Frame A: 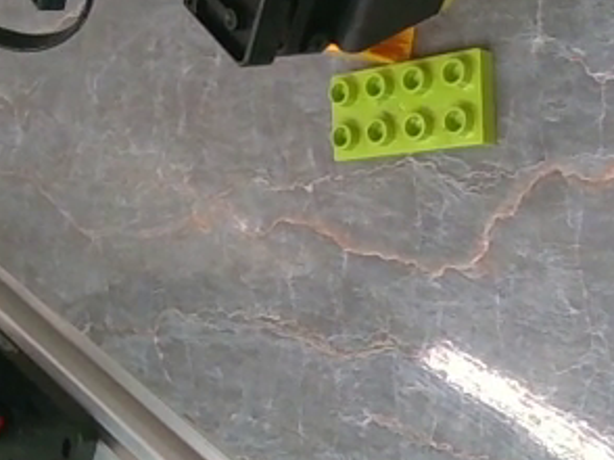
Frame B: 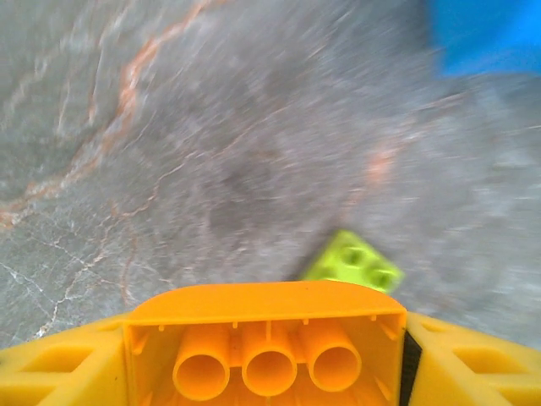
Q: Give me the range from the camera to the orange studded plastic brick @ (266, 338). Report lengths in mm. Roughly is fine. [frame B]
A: 72 millimeters
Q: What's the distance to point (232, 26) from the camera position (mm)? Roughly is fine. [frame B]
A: 141 millimeters
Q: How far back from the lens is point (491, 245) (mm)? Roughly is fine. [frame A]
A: 273 millimeters
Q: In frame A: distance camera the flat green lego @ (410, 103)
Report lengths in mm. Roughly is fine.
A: 283 millimeters
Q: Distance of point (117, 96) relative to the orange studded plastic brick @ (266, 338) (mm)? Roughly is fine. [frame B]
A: 118 millimeters
